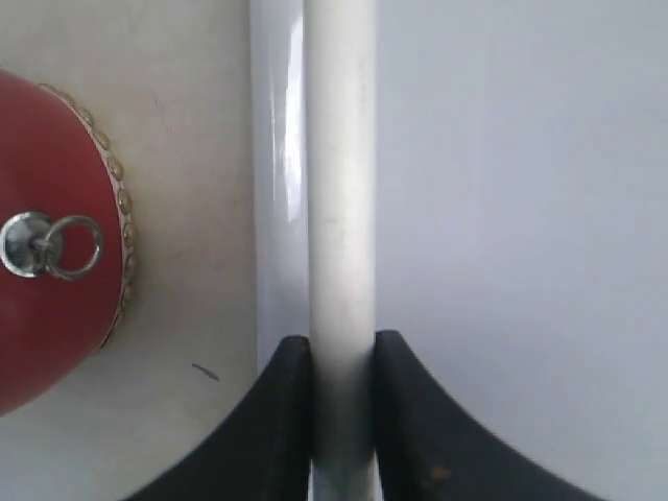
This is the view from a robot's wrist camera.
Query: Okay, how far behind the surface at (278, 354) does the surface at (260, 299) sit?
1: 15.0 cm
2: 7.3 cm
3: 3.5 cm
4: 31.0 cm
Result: 2
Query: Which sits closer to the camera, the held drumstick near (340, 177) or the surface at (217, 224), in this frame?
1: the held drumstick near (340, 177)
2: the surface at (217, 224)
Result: 1
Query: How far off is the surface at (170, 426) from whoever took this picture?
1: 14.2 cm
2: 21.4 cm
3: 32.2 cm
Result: 2
